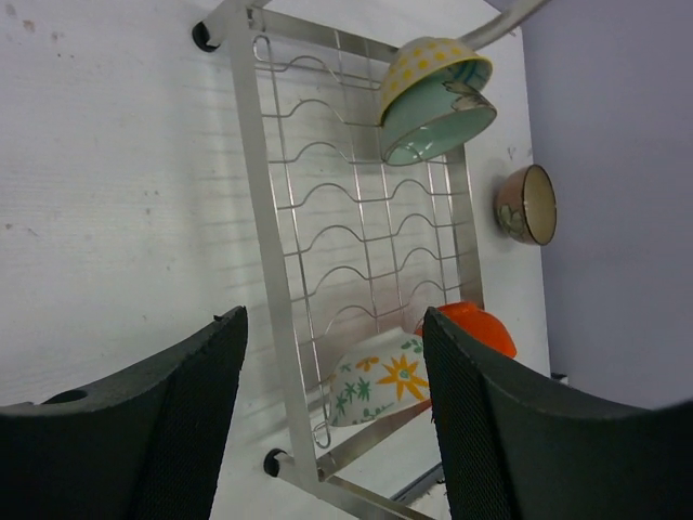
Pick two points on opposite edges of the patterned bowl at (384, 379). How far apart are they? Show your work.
Real span ~ 6.0 cm
Edge pixels: (361, 344), (388, 414)
Span in pixels = sqrt((388 - 361)**2 + (414 - 344)**2) = 75 px
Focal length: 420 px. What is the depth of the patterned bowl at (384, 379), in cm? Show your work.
Distance = focal length * real span / span in pixels = 420 * 6.0 / 75 = 33.6 cm
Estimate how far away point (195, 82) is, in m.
0.348
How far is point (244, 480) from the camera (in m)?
0.362
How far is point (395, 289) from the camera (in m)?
0.515
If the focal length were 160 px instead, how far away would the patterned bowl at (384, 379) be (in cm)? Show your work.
Distance = focal length * real span / span in pixels = 160 * 6.0 / 75 = 12.8 cm
